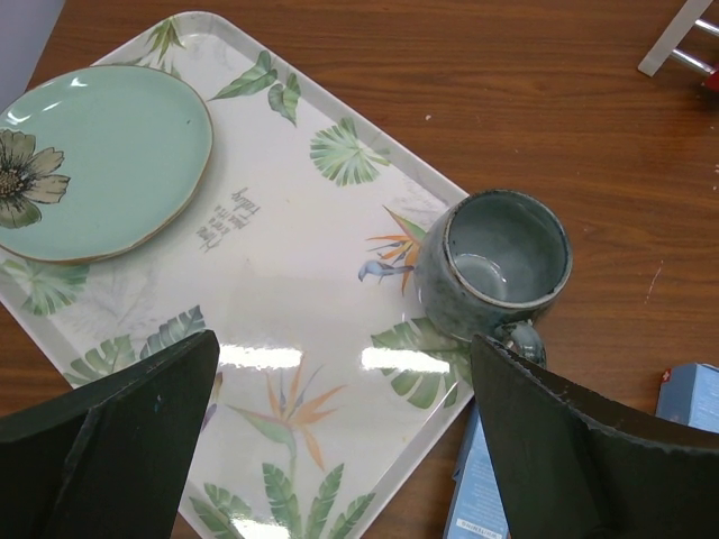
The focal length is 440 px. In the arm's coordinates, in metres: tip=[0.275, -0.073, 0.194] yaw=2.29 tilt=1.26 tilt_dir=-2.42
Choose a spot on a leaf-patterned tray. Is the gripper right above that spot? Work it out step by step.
Leaf-patterned tray: pixel (290, 255)
Spot straight below the gripper: (351, 409)
Offset right in the picture: about -0.050 m
Offset up in the picture: about 0.117 m
Picture right, in the arm's axes = (cos(yaw), sin(yaw)) = (cos(2.29), sin(2.29)) = (-0.659, 0.752)
Picture up, in the arm's axes = (-sin(yaw), cos(yaw)) = (-0.752, -0.659)
Move = offset right * picture right + offset up * picture up = -0.050 * (-0.659, 0.752) + 0.117 * (-0.752, -0.659) = (-0.055, -0.115) m
New position = tip + move = (0.275, -0.073) + (-0.055, -0.115) = (0.220, -0.188) m
Distance to move = sqrt((-0.055)^2 + (-0.115)^2) = 0.127 m
Lined up (within 0.02 m)? 0.127 >= 0.02, so no
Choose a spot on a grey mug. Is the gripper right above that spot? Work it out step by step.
Grey mug: pixel (492, 268)
Spot straight below the gripper: (351, 409)
Offset right in the picture: about 0.109 m
Offset up in the picture: about 0.104 m
Picture right, in the arm's axes = (cos(yaw), sin(yaw)) = (cos(2.29), sin(2.29)) = (-0.659, 0.752)
Picture up, in the arm's axes = (-sin(yaw), cos(yaw)) = (-0.752, -0.659)
Move = offset right * picture right + offset up * picture up = 0.109 * (-0.659, 0.752) + 0.104 * (-0.752, -0.659) = (-0.150, 0.013) m
New position = tip + move = (0.275, -0.073) + (-0.150, 0.013) = (0.125, -0.060) m
Distance to move = sqrt((-0.150)^2 + 0.013^2) = 0.151 m
Lined up (within 0.02 m)? 0.151 >= 0.02, so no
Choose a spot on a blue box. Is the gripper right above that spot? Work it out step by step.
Blue box: pixel (475, 513)
Spot straight below the gripper: (351, 409)
Offset right in the picture: about 0.075 m
Offset up in the picture: about -0.063 m
Picture right, in the arm's axes = (cos(yaw), sin(yaw)) = (cos(2.29), sin(2.29)) = (-0.659, 0.752)
Picture up, in the arm's axes = (-sin(yaw), cos(yaw)) = (-0.752, -0.659)
Move = offset right * picture right + offset up * picture up = 0.075 * (-0.659, 0.752) + (-0.063) * (-0.752, -0.659) = (-0.002, 0.098) m
New position = tip + move = (0.275, -0.073) + (-0.002, 0.098) = (0.273, 0.025) m
Distance to move = sqrt((-0.002)^2 + 0.098^2) = 0.098 m
Lined up (within 0.02 m)? 0.098 >= 0.02, so no
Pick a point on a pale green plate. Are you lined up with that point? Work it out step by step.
Pale green plate: pixel (106, 145)
Spot straight below the gripper: (351, 409)
Offset right in the picture: about -0.217 m
Offset up in the picture: about 0.218 m
Picture right, in the arm's axes = (cos(yaw), sin(yaw)) = (cos(2.29), sin(2.29)) = (-0.659, 0.752)
Picture up, in the arm's axes = (-sin(yaw), cos(yaw)) = (-0.752, -0.659)
Move = offset right * picture right + offset up * picture up = -0.217 * (-0.659, 0.752) + 0.218 * (-0.752, -0.659) = (-0.021, -0.307) m
New position = tip + move = (0.275, -0.073) + (-0.021, -0.307) = (0.254, -0.380) m
Distance to move = sqrt((-0.021)^2 + (-0.307)^2) = 0.308 m
Lined up (within 0.02 m)? 0.308 >= 0.02, so no
